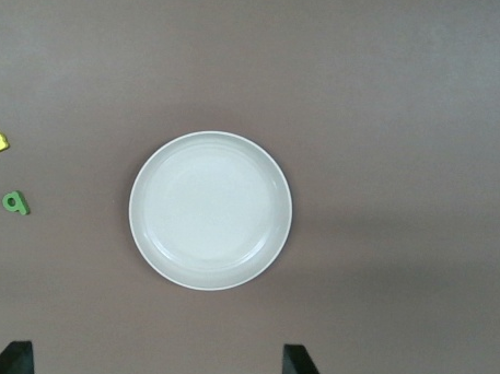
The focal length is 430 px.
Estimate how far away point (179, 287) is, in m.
0.559
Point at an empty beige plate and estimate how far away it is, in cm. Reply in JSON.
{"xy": [211, 210], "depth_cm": 53.6}
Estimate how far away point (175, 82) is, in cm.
51.3
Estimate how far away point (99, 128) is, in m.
0.525
